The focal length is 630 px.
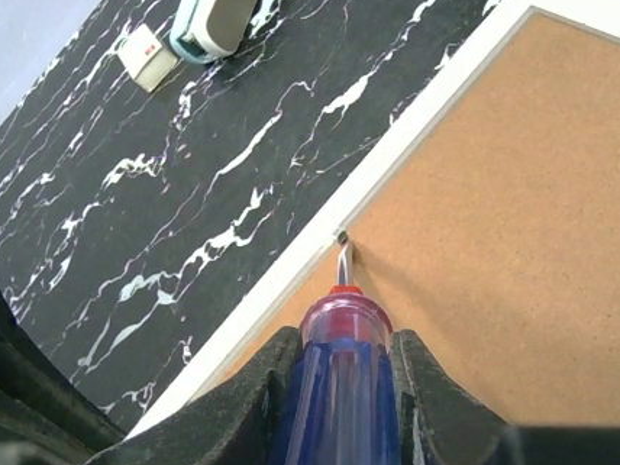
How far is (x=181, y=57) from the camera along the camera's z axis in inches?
16.39

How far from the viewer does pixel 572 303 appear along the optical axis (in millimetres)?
183

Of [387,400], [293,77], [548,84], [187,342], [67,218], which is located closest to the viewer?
[387,400]

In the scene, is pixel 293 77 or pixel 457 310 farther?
pixel 293 77

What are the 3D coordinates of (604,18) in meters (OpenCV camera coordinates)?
(0.107, -0.078, 0.221)

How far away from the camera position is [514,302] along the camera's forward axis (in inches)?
7.73

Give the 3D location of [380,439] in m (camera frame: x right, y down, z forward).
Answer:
(0.012, 0.035, 0.104)

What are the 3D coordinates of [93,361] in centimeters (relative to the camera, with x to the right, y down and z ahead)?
(-11.8, 7.2, 35.6)

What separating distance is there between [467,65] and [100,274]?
0.253 metres

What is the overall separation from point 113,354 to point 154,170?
0.395 feet

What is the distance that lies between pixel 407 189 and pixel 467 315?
0.207 feet

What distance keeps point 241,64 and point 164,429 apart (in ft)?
1.103

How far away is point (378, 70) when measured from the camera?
30.9cm

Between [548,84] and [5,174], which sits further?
[5,174]

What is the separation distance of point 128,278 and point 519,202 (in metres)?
0.239

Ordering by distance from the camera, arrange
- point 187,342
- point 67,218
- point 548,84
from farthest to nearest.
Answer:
point 67,218 → point 187,342 → point 548,84

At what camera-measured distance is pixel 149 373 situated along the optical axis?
0.319 metres

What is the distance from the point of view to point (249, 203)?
32.8 cm

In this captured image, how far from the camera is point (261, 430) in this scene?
9.5cm

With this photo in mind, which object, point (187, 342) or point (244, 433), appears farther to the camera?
point (187, 342)

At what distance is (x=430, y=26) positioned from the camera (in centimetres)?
29.9

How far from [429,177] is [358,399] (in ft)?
0.474

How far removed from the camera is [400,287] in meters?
0.229
